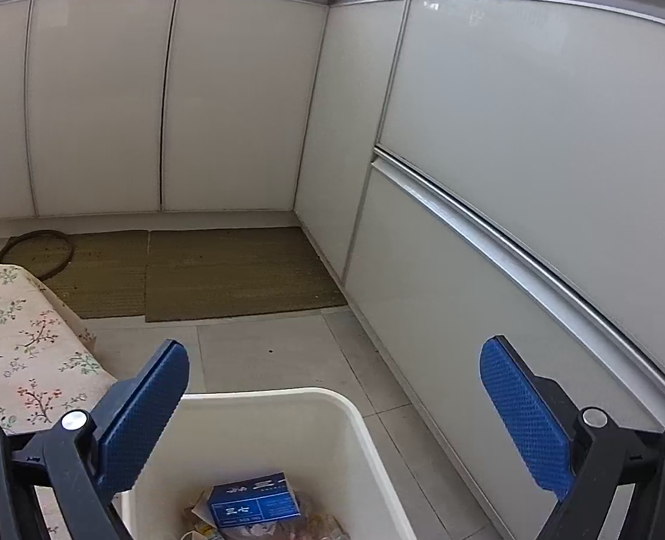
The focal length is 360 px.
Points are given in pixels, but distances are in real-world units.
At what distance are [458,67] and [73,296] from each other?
35.89 inches

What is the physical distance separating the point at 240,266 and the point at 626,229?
0.870 meters

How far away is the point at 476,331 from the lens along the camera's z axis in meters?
0.448

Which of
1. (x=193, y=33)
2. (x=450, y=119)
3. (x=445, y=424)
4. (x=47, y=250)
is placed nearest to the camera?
(x=450, y=119)

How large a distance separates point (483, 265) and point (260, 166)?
73.5 centimetres

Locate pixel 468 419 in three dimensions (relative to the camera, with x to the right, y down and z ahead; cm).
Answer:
(19.3, 21.6, 46.2)

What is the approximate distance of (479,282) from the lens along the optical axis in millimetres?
441

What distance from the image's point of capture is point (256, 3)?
2.326 feet

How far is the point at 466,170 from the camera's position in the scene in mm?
446

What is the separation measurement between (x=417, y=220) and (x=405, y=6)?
385mm

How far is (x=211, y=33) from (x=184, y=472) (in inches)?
35.53

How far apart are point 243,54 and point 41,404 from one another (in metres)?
0.860

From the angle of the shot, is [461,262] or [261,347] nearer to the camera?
[461,262]

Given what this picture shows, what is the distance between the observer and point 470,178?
44.1 centimetres

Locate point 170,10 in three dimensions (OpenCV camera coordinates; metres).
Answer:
(-0.392, -0.610, 0.641)

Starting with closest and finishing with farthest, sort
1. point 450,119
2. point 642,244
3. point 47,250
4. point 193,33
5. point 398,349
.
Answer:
point 642,244 → point 450,119 → point 398,349 → point 193,33 → point 47,250

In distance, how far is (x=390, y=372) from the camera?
0.740m

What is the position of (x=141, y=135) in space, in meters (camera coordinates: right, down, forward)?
(-0.496, -0.337, 0.799)

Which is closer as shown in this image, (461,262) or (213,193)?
(461,262)

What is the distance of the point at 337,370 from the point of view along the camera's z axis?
72.1cm

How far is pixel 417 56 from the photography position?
50.3 cm

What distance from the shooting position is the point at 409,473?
1.775 ft

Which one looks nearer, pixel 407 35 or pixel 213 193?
pixel 407 35
